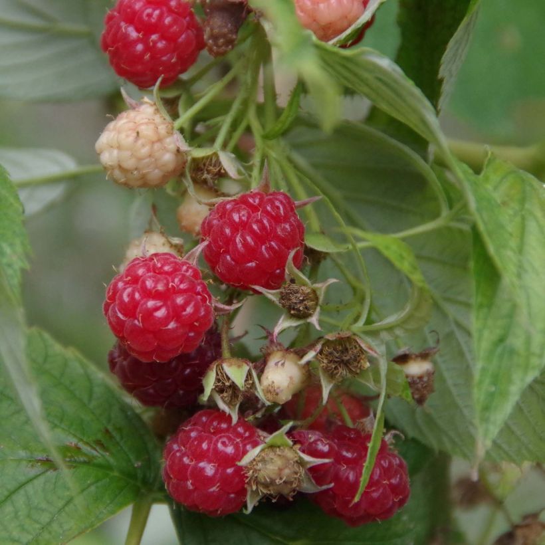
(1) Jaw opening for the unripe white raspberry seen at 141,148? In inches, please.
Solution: approximately 0.5 inches
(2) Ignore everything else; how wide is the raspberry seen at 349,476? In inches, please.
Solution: approximately 0.8 inches
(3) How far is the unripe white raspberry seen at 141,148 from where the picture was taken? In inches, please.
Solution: approximately 8.0 inches
